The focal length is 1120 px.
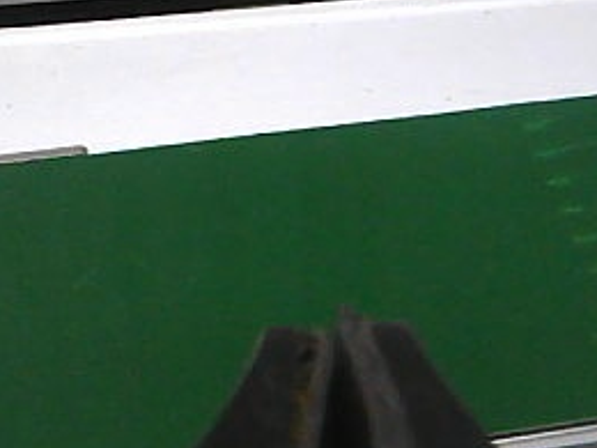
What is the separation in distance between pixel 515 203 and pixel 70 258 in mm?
161

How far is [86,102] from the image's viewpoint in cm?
56.4

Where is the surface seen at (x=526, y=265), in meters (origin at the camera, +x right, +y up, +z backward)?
(0.079, -0.014, -0.391)

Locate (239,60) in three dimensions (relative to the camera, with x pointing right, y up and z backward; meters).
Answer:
(-0.031, 0.085, -0.586)

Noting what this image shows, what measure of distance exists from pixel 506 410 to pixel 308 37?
0.982 feet

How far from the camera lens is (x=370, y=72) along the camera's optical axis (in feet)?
1.89

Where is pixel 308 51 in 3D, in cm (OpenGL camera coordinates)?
(0.5, 9.1, -58.9)

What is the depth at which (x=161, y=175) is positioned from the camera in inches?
16.80

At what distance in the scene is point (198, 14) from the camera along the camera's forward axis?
2.015 feet

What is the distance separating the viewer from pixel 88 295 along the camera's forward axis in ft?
1.27

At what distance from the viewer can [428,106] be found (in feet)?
1.83

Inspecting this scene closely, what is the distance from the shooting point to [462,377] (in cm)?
36.0

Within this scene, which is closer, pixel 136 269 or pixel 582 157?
pixel 136 269

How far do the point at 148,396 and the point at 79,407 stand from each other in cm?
2.1

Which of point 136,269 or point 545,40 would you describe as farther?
point 545,40

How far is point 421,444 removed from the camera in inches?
3.62

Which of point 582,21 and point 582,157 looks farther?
point 582,21

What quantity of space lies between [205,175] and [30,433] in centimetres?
12.1

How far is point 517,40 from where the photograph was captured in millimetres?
593

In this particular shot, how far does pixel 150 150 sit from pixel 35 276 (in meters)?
0.07

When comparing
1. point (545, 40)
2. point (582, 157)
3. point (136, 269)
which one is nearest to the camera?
point (136, 269)

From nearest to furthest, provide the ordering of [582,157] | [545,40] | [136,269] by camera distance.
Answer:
[136,269] → [582,157] → [545,40]

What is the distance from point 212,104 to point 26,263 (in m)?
0.19
